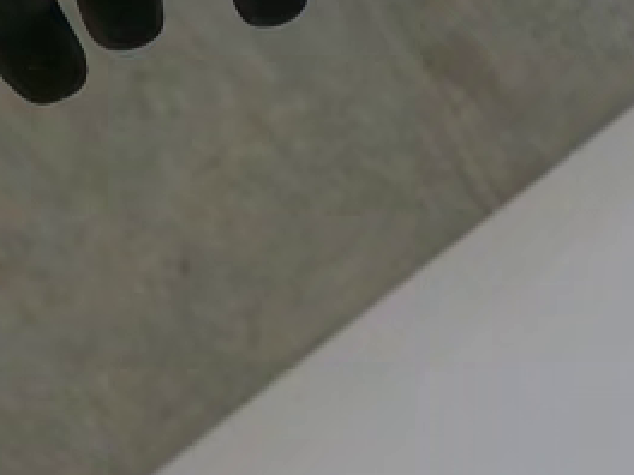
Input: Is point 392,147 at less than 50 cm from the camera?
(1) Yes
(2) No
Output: 2
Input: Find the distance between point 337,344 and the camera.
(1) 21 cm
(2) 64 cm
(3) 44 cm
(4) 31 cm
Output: 2
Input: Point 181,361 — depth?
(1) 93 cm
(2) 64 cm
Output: 2
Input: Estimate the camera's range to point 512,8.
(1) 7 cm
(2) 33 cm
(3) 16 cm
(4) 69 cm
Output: 4
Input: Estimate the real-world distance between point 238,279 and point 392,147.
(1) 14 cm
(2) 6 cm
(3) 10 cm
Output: 1
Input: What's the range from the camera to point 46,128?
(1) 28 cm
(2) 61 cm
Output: 2
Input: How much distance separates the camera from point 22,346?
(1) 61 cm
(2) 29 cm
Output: 1
